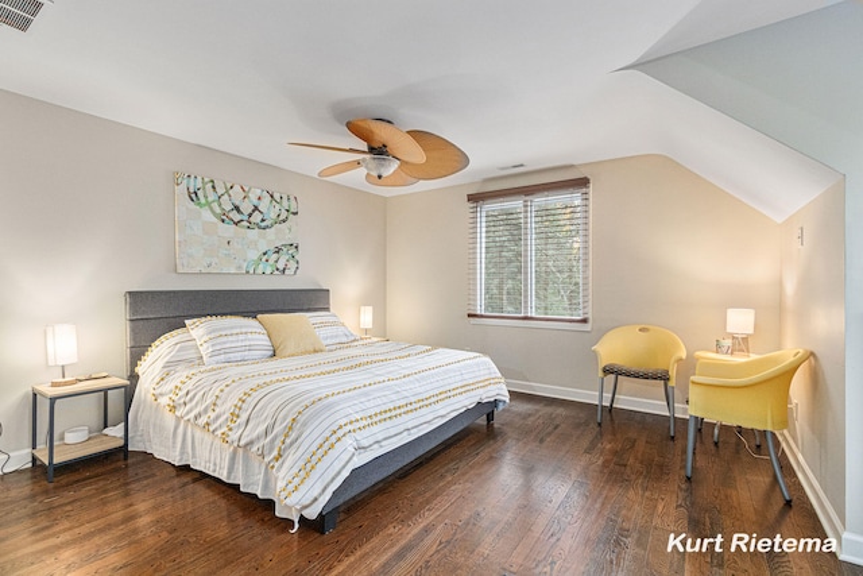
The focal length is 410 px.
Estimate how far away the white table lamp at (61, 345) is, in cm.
277.0
